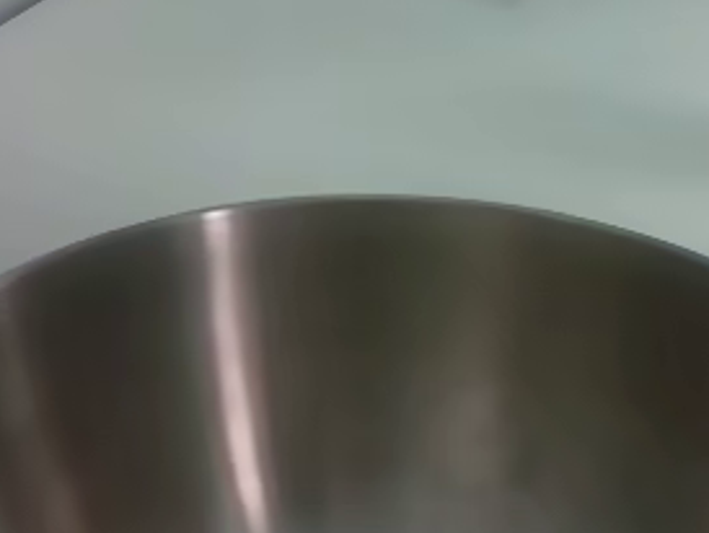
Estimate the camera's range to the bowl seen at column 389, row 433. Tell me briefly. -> 40.0 centimetres, roughly.
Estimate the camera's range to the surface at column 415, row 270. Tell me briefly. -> 39.7 centimetres, roughly.
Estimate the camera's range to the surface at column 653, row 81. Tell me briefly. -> 67.6 centimetres, roughly.
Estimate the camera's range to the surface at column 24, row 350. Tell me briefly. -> 35.5 centimetres, roughly.
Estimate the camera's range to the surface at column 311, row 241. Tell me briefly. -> 39.4 centimetres, roughly.
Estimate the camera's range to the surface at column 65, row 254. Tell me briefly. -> 36.2 centimetres, roughly.
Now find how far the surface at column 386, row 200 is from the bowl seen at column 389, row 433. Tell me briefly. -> 5.9 centimetres
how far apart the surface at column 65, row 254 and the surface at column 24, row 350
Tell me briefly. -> Roughly 2.4 centimetres in a straight line.
